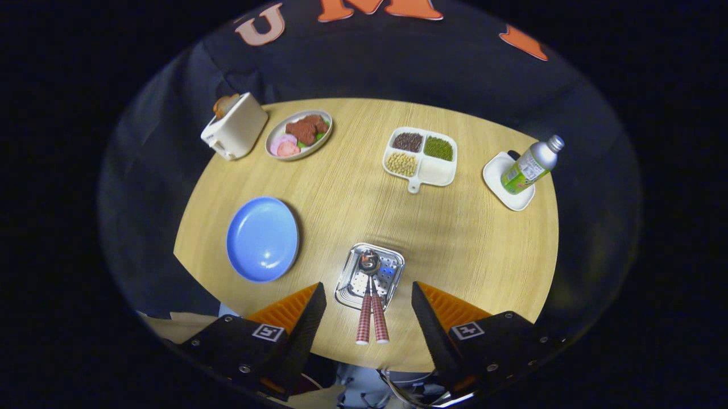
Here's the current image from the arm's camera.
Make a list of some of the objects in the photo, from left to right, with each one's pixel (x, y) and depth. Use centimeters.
white toaster: [233, 136]; 36.7 cm
blue plate: [262, 241]; 34.9 cm
white divided dish: [430, 170]; 34.8 cm
white divided dish: [492, 171]; 33.5 cm

